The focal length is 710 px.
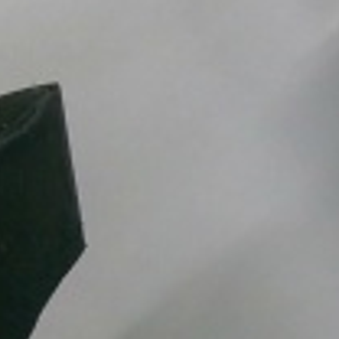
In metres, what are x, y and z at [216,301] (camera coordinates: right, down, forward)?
(0.010, 0.027, 0.145)

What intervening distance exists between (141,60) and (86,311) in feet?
0.204

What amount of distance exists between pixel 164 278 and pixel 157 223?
0.041 ft

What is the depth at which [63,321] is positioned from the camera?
144 mm

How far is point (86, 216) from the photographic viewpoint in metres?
0.155

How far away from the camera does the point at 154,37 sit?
178 millimetres

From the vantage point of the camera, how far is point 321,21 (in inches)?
7.12

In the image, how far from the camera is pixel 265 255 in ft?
0.493

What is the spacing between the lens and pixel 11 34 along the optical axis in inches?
7.00

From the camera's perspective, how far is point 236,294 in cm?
14.6

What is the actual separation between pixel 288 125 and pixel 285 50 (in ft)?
0.073

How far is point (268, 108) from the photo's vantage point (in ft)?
0.551

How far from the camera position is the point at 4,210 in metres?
0.088

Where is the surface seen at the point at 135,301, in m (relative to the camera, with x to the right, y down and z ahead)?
(-0.006, 0.026, 0.146)

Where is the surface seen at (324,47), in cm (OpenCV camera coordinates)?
(4.0, -3.1, 17.6)
